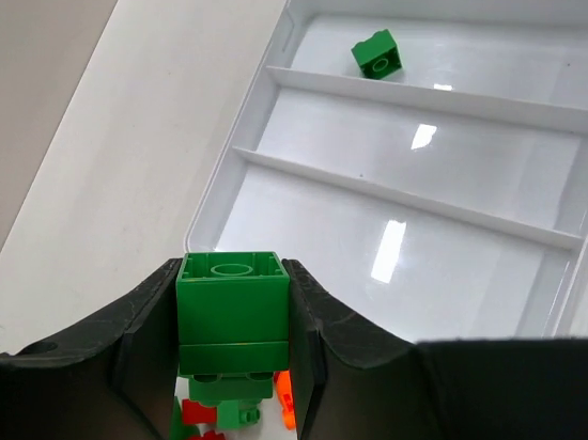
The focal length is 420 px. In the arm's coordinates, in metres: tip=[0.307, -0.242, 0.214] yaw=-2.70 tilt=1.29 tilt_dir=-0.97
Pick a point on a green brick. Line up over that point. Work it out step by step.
Green brick: at (231, 300)
Going straight down, the gripper lands at: (232, 268)
Error right in the picture ≈ 0.013 m
Error up in the picture ≈ -0.016 m
Picture right, in the arm's axes = (cos(yaw), sin(yaw)) = (cos(-2.70), sin(-2.70)) = (-0.904, -0.427)
Picture up, in the arm's axes = (-sin(yaw), cos(yaw)) = (0.427, -0.904)
Move = error right × picture right + error up × picture up = 0.013 × (-0.904, -0.427) + (-0.016) × (0.427, -0.904) = (-0.019, 0.009) m
Goal = tip + move = (0.307, -0.242) + (-0.019, 0.009) = (0.288, -0.233) m
Distance to move = √((-0.019)² + 0.009²) = 0.021 m
Already lined up (within 0.02 m)? 0.021 ≥ 0.02, so no
